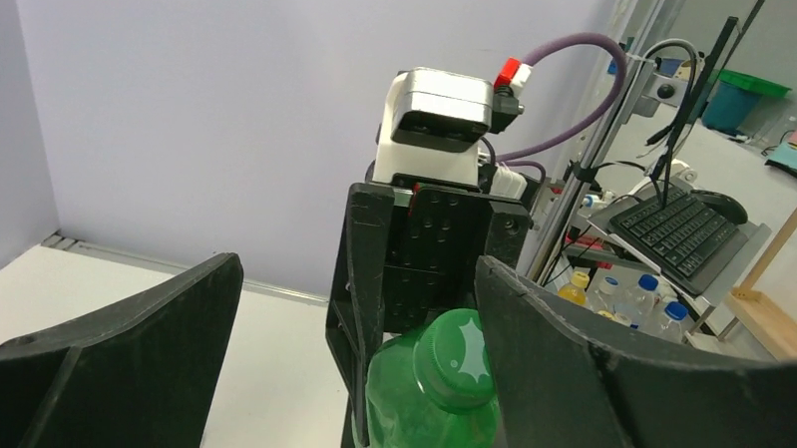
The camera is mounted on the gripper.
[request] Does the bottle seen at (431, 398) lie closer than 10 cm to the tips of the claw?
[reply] Yes.
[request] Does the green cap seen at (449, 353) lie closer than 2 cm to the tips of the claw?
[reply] No.
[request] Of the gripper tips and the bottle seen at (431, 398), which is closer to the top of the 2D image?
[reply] The gripper tips.
